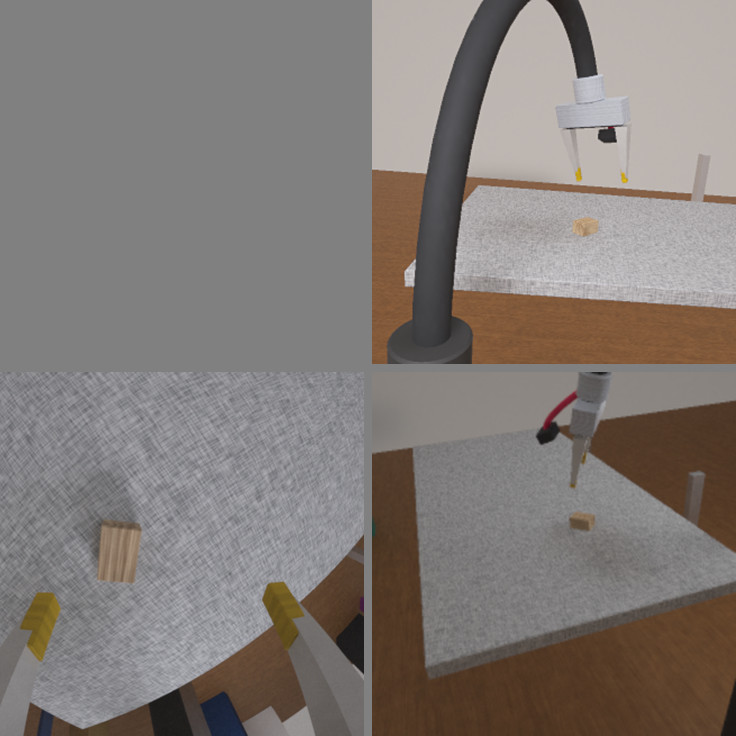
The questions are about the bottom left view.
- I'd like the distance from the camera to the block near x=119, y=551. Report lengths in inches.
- 7.0 inches
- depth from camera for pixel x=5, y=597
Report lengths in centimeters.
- 18.8 centimeters
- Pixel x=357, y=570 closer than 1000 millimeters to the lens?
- no
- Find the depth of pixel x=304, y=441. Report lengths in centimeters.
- 21.8 centimeters
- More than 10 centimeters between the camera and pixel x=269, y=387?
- yes
